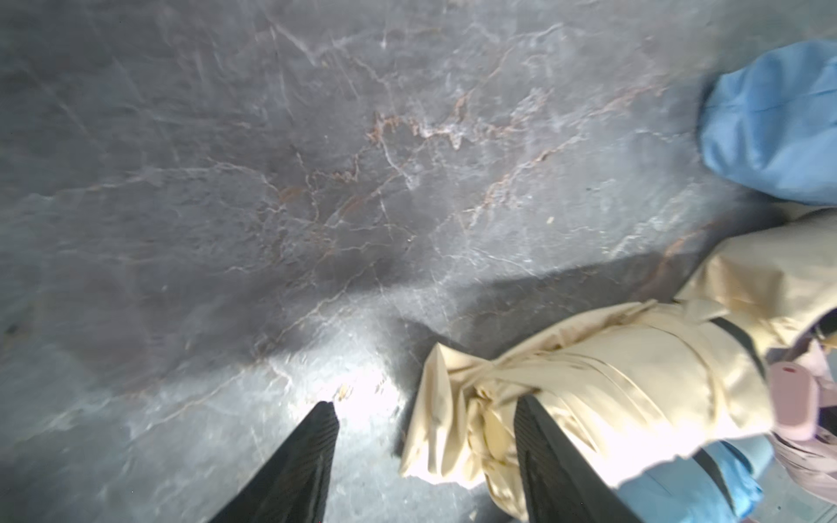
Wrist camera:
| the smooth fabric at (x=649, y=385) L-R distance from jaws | 9.7 centimetres right. |
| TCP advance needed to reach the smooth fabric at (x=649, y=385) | 2.5 centimetres. |
